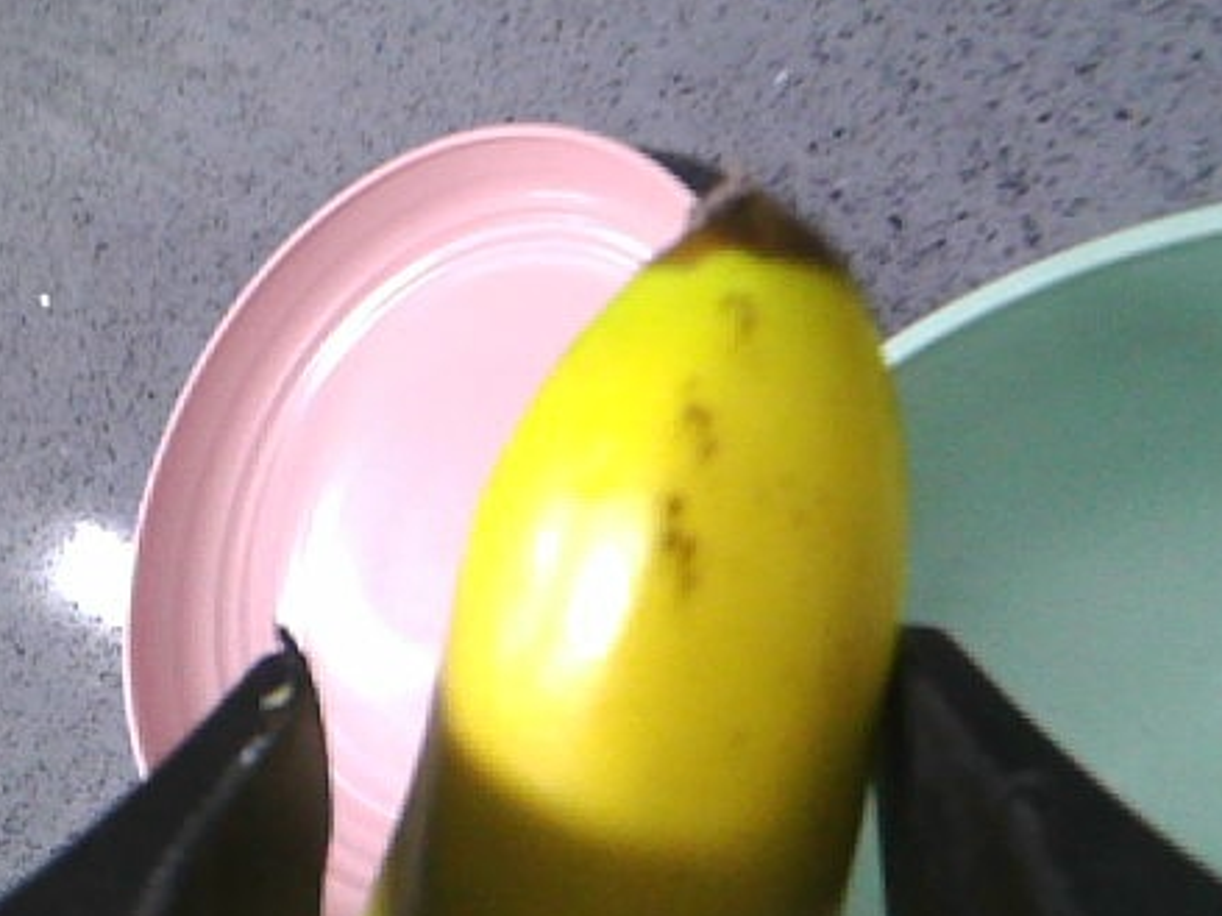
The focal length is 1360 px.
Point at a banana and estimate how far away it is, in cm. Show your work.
Pixel: (613, 878)
Edges: (455, 604), (869, 737)
Size in pixels = sqrt((869 - 455)^2 + (737 - 604)^2) = 435 px
Real size: about 3.2 cm
Depth = focal length * real size / size in pixels = 1360 * 3.2 / 435 = 10.0 cm
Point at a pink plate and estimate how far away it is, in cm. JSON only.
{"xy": [354, 396], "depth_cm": 37.4}
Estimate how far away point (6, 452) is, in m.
0.48
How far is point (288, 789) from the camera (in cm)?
9.9
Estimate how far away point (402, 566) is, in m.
0.34
